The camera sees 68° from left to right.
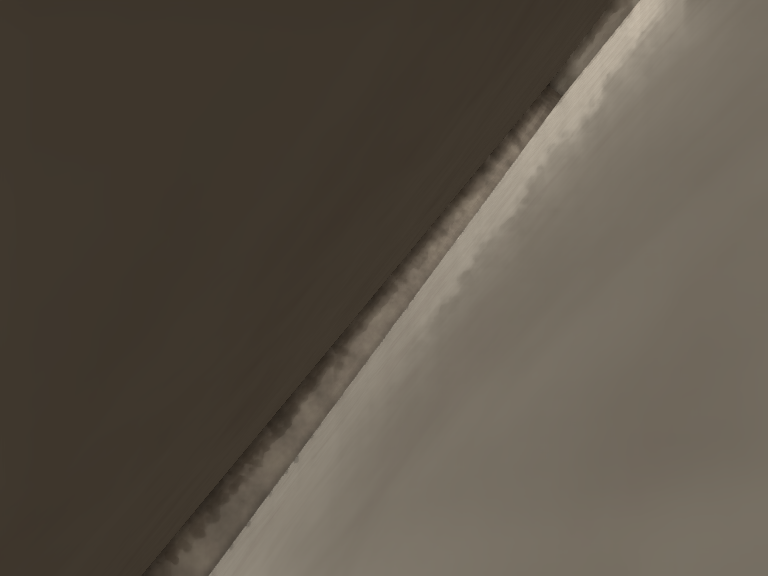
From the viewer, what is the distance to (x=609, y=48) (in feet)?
11.543

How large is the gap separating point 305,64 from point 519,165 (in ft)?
10.344

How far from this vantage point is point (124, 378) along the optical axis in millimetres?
326

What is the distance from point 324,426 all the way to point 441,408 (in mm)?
1789

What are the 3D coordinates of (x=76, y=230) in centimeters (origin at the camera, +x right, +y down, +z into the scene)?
(-9.8, -1.8, 18.0)

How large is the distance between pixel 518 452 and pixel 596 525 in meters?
0.111

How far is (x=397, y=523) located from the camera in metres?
0.427

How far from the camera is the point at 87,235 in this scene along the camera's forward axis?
18.8cm

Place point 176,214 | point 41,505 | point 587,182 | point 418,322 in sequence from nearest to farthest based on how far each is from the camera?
point 176,214
point 41,505
point 587,182
point 418,322

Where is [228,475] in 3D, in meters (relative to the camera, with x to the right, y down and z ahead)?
(-0.665, 0.802, 2.431)

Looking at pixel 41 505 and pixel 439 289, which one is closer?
pixel 41 505

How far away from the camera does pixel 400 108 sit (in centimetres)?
47.5

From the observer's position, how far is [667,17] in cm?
140.1

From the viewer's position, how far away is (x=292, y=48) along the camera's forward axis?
0.225 m

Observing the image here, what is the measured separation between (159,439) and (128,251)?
384mm

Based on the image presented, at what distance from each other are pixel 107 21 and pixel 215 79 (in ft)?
0.195

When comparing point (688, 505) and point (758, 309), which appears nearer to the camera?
point (688, 505)

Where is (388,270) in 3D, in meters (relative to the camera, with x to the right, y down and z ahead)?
(0.022, -0.084, 2.730)

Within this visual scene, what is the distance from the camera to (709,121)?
0.436 meters

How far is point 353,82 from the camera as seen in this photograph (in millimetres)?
320

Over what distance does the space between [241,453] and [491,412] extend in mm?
2203

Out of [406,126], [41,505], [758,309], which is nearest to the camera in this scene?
[758,309]

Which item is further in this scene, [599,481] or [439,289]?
[439,289]
